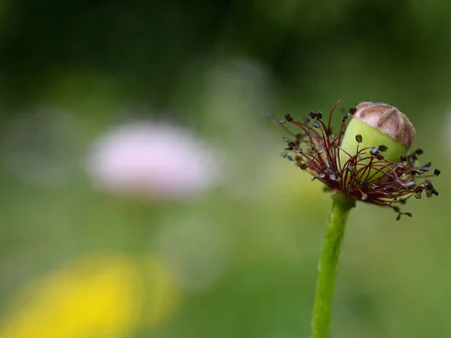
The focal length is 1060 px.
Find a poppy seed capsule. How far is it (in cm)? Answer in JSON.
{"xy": [376, 135], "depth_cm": 13.4}
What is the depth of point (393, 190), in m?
0.14
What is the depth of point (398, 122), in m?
0.13
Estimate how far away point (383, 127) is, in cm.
13.4
